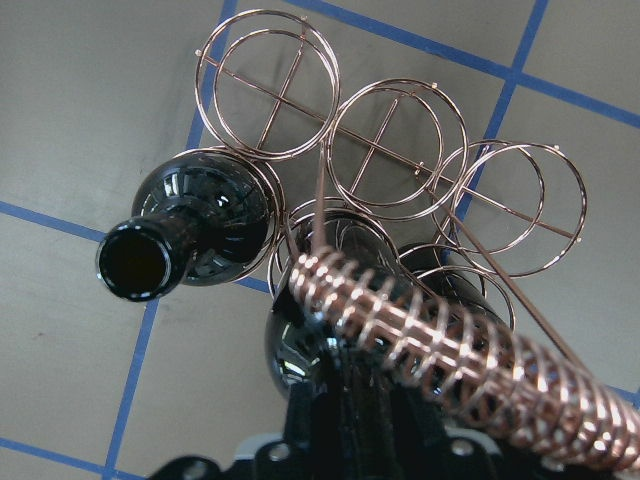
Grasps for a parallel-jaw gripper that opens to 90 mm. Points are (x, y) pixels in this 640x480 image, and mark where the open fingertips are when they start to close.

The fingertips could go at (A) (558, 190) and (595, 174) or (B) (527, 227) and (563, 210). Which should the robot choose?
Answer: A

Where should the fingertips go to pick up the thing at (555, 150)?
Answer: [[557, 182], [590, 167]]

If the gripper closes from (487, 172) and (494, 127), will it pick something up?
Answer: Yes

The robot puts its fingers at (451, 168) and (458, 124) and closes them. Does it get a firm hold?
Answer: No

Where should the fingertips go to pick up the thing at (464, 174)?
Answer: [[481, 126], [493, 167]]

